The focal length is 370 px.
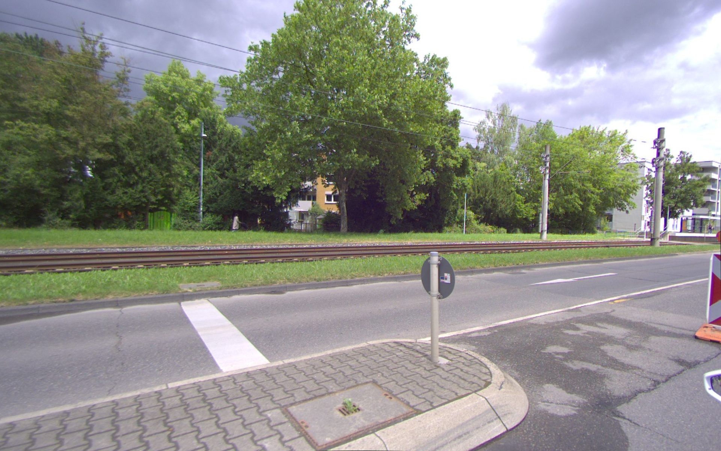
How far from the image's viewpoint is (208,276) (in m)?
7.98

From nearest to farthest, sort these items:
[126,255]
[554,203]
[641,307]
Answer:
1. [641,307]
2. [126,255]
3. [554,203]

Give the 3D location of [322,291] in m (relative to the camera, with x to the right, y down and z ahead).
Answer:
(-0.82, 1.22, 7.44)

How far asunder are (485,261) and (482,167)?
164 feet

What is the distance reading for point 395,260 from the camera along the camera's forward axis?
10710mm

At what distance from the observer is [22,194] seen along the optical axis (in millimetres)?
22863

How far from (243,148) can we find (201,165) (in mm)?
4806

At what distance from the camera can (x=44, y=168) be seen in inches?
894

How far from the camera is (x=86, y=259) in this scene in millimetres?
11020

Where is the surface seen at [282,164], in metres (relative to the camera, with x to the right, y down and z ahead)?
(-5.08, -3.85, 23.18)

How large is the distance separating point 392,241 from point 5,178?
22.9m

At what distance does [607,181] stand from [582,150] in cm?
604

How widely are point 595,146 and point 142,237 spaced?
68.1m

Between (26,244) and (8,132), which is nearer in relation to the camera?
(26,244)

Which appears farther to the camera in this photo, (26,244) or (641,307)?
(26,244)

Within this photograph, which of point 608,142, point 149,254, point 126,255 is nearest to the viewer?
point 126,255

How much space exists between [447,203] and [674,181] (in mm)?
47597

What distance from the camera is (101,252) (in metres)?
14.2

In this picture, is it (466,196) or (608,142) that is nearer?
(466,196)

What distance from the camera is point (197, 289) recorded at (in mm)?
6966

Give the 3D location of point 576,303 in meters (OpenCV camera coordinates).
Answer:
(4.05, 1.38, 7.03)

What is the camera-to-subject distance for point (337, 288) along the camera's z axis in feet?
25.5

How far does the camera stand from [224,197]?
94.2ft
